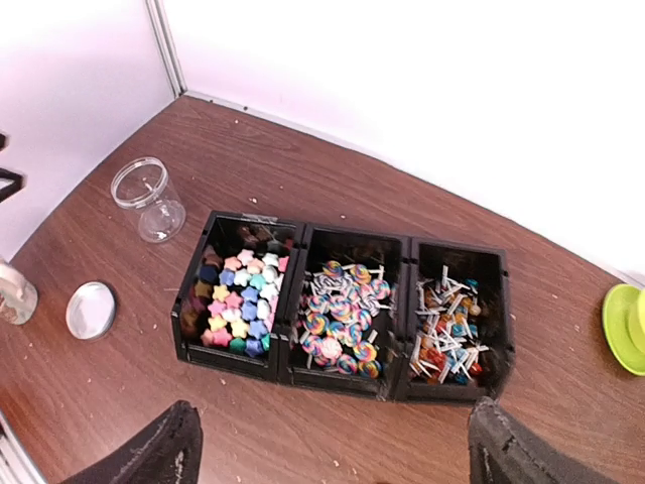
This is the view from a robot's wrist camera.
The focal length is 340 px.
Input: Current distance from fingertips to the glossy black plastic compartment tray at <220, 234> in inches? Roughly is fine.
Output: 14 in
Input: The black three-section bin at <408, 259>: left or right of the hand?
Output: right
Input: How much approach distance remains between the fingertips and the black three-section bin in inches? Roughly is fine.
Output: 11 in
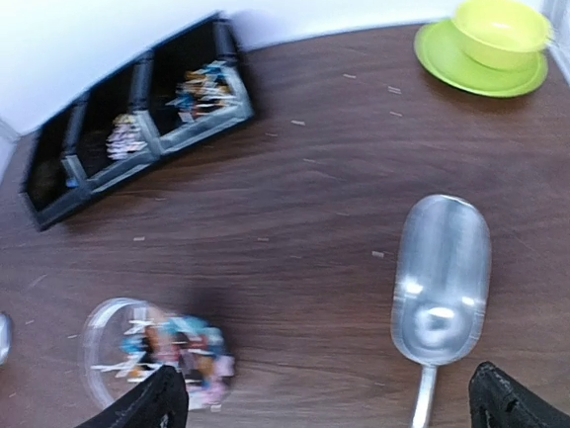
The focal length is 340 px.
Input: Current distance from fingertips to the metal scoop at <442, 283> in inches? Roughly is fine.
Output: 5 in
